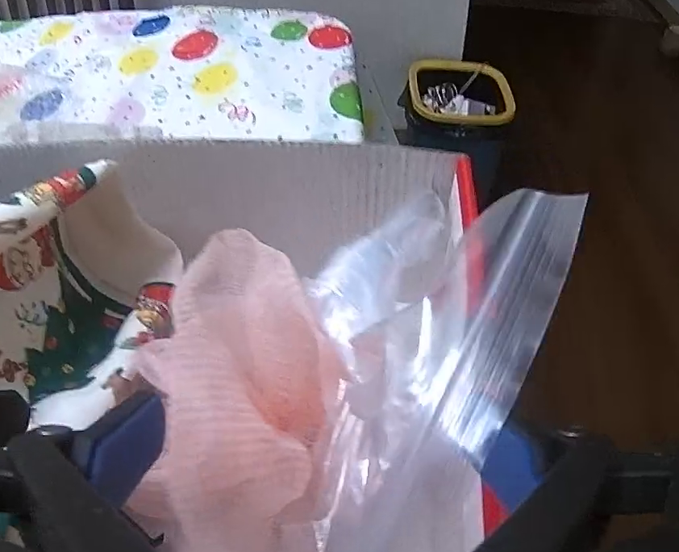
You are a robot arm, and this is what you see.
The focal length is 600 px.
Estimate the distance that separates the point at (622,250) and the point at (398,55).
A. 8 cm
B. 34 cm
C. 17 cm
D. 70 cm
D. 70 cm

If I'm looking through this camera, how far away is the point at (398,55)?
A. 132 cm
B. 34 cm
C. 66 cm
A. 132 cm

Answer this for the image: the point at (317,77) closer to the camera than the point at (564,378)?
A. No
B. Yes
B. Yes

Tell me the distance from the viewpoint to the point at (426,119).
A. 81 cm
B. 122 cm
B. 122 cm

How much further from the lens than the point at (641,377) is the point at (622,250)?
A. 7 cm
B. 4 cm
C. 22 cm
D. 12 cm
C. 22 cm

